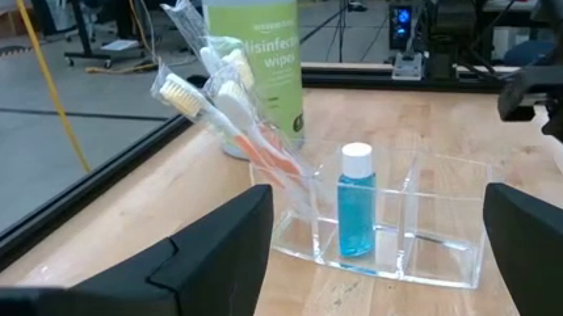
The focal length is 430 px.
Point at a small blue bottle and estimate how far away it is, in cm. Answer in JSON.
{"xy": [357, 182], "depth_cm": 31.5}
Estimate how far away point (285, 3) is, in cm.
46.1
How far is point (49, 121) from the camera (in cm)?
298.5
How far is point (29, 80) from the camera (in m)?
3.95
